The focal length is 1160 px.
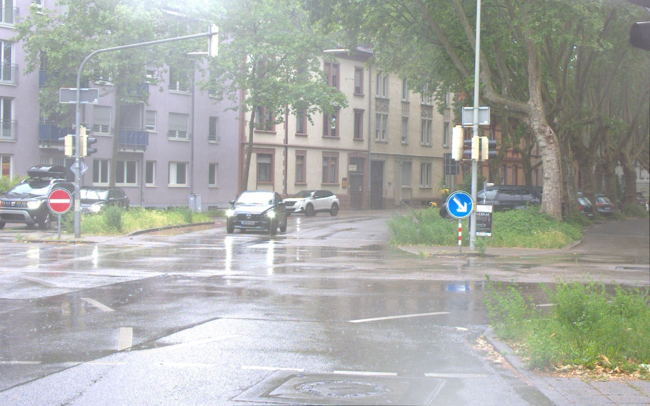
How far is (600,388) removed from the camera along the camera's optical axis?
28.6 ft

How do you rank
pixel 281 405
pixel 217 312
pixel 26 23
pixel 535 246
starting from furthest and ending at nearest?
pixel 26 23 > pixel 535 246 > pixel 217 312 > pixel 281 405

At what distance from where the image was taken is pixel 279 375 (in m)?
9.15

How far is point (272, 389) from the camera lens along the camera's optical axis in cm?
841

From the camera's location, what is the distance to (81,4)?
171 feet

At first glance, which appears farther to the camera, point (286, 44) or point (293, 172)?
point (293, 172)

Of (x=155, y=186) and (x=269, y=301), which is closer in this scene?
(x=269, y=301)

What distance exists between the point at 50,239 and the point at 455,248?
1027 cm

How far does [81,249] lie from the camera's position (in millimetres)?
29915

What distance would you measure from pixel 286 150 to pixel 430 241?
44238mm

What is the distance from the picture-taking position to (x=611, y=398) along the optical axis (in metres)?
8.46

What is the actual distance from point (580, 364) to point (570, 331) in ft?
4.33

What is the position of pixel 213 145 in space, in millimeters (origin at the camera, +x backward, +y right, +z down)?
(-69891, -6561, -3160)

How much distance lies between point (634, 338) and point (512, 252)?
57.2 feet

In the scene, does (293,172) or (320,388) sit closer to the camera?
(320,388)

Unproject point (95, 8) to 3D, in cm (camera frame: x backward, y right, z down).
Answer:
(-5448, -1068, -890)

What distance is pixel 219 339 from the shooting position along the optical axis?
1095cm

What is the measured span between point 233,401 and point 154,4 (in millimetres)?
45862

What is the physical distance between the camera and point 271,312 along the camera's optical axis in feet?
42.8

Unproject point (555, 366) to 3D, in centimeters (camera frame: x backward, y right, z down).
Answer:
(-933, 187, 134)

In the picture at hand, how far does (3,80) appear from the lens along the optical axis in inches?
2192

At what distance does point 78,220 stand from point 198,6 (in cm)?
2279

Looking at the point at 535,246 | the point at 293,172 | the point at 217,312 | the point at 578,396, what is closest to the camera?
the point at 578,396
